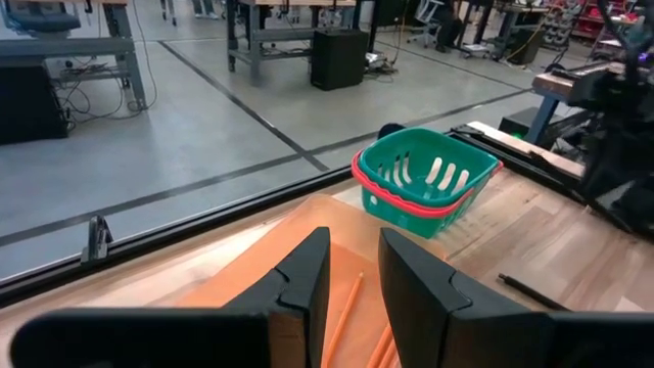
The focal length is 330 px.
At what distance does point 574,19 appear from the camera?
16.327ft

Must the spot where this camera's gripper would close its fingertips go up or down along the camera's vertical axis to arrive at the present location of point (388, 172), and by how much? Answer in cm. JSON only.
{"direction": "up", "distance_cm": 4.5}

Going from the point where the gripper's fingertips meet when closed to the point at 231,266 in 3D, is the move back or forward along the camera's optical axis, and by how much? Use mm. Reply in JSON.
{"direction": "forward", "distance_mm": 231}

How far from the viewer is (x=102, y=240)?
401mm

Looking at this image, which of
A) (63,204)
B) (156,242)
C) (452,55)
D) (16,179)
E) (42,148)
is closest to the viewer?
(156,242)

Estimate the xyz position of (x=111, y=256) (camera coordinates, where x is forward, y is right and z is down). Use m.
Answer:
(0.391, -0.259, 0.082)

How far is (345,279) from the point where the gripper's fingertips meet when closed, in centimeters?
32.5

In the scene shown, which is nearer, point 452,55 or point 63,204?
point 63,204

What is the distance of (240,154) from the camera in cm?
236.7

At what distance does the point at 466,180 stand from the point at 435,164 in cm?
6.3

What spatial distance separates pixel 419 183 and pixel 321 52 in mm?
3220

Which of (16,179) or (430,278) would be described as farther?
(16,179)

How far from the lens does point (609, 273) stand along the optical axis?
47.4 cm

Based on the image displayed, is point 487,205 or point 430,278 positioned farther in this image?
point 487,205

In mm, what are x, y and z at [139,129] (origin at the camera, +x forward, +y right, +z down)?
(2561, -1477, -448)

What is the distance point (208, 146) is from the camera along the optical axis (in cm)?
242.8

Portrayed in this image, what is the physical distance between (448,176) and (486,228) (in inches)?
5.09

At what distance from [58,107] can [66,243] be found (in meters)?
1.31

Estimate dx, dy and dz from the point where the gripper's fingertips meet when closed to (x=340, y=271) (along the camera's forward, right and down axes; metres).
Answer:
(0.319, 0.005, 0.090)

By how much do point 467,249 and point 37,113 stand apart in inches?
114.38

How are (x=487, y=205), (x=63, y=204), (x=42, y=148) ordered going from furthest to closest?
1. (x=42, y=148)
2. (x=63, y=204)
3. (x=487, y=205)

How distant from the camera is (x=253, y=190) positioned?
6.638 feet

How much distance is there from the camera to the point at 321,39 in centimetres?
344.7

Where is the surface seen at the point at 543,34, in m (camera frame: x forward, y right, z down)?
(5.181, 3.387, -2.414)

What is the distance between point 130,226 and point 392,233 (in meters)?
1.91

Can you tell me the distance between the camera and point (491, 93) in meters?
4.17

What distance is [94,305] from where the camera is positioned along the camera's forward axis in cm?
35.6
